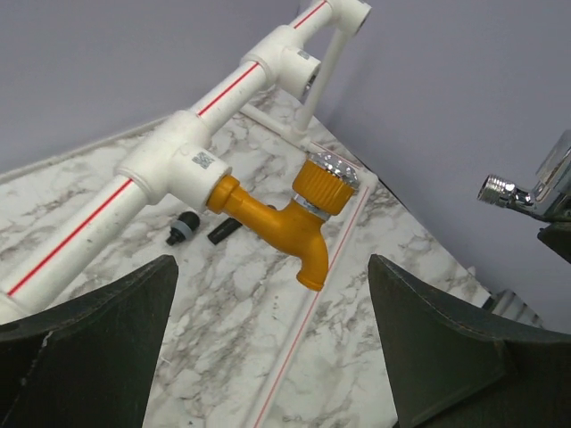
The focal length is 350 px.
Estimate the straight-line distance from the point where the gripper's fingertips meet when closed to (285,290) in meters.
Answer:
0.48

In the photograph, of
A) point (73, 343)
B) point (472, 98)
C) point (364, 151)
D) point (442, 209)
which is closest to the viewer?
point (73, 343)

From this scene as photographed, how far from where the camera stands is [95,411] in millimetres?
85

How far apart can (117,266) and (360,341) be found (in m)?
0.43

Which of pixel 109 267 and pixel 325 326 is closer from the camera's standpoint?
pixel 109 267

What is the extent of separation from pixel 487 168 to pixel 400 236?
0.21m

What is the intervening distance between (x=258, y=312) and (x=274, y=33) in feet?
1.39

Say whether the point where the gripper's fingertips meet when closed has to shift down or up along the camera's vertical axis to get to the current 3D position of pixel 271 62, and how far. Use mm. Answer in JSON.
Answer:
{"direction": "up", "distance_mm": 149}

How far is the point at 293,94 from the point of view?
0.32 metres

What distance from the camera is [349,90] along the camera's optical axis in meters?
0.79

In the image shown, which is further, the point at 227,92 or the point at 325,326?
the point at 325,326

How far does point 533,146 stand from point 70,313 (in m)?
0.69

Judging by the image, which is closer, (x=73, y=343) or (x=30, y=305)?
(x=73, y=343)

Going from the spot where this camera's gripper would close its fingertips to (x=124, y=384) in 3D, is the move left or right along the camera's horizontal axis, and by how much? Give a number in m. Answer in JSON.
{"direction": "left", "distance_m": 0.041}

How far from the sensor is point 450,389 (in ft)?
0.25

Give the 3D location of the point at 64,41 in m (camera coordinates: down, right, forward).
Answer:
(-0.250, -0.316, 0.488)

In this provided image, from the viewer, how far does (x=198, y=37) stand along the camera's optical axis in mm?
641

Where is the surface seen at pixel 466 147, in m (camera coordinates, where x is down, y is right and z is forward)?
(-0.135, 0.338, 0.661)

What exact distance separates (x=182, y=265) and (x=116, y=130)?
31.4cm

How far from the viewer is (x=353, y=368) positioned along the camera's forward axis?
577mm

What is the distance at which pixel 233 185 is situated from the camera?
0.748 ft

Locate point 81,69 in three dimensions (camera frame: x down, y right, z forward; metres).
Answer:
(-0.231, -0.321, 0.536)

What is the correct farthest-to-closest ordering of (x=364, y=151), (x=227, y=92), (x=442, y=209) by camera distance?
(x=364, y=151), (x=442, y=209), (x=227, y=92)

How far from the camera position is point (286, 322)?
0.59 m

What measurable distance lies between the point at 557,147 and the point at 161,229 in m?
0.56

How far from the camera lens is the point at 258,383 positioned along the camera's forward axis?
0.53 m

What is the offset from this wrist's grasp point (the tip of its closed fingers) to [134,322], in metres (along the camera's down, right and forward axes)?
(0.013, -0.040, -0.043)
